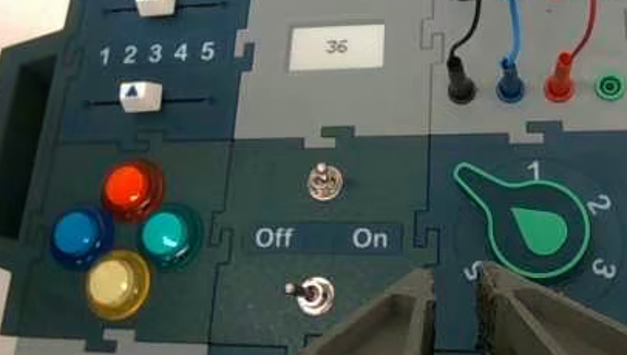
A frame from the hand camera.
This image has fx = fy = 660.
Give me the range from the camera to the green knob seen at <530, 229>. Use m. Answer in JSON. -> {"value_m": 0.262}
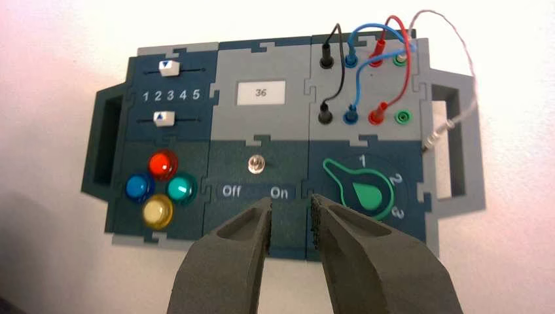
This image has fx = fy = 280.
Give me the range from the camera to the point at <171, 259>. Use m. Answer in JSON. -> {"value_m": 0.353}
